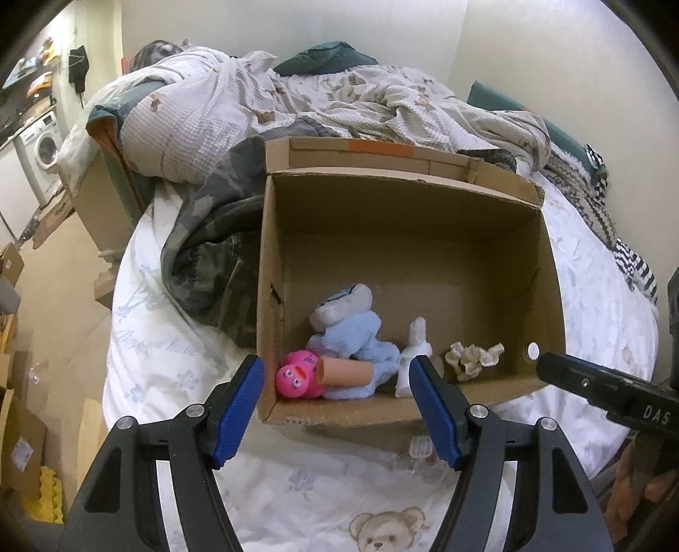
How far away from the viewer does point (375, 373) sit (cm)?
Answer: I'd say 23.0 cm.
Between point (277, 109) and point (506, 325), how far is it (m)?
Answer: Approximately 0.727 m.
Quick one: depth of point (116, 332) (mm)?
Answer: The depth is 237 mm.
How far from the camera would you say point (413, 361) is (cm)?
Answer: 11.1 cm or so.
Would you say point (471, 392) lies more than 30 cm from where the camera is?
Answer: no
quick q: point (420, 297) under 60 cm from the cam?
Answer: yes
